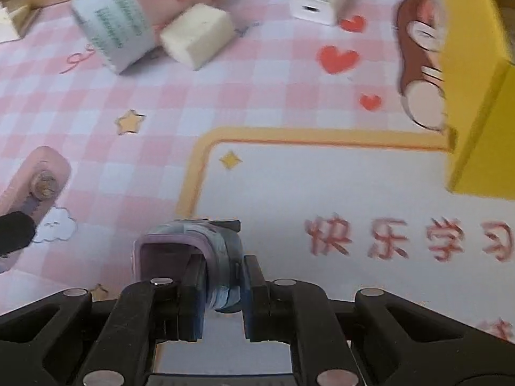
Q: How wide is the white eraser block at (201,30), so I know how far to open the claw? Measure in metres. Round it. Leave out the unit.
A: 0.06
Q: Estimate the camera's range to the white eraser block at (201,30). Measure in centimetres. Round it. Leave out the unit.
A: 32
